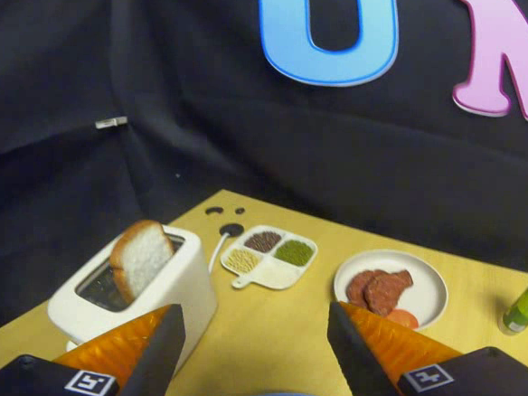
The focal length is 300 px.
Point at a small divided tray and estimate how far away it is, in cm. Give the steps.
Position in the image: (268, 257)
Edge pixels: (221, 257), (315, 257)
Apparent span = 315 - 221 = 94 px
Real span ~ 17.6 cm
Depth = focal length * real span / apparent span = 300 * 17.6 / 94 = 56.2 cm
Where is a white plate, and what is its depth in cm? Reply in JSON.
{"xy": [425, 297], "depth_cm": 41.8}
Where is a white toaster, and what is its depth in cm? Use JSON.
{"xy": [83, 308], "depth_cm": 25.7}
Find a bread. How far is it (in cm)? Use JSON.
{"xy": [144, 249], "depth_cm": 31.7}
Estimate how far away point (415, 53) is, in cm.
43.5
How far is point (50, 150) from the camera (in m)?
0.705
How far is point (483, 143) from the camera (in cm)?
44.3
